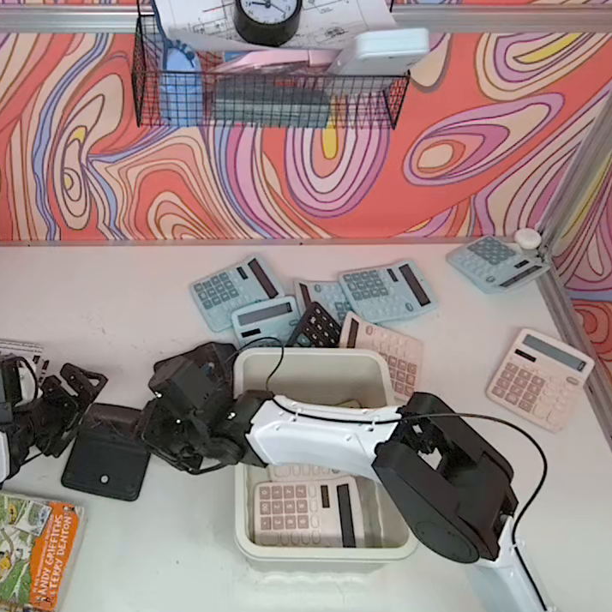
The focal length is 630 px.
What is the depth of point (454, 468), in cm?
57.0
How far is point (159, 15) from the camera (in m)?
0.847
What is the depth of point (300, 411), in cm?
66.4
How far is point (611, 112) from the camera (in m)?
1.028
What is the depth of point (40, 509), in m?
0.833
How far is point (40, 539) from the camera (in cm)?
81.9
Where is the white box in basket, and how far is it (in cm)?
(397, 48), 72.1 cm
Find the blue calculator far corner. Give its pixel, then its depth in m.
(489, 262), 1.170 m
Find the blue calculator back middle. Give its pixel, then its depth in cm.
(377, 292), 111.4 cm
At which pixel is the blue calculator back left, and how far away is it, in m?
(220, 294), 1.131 m
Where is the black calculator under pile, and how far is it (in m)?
(321, 327), 1.024 m
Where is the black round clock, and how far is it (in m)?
(269, 3), 0.800 m
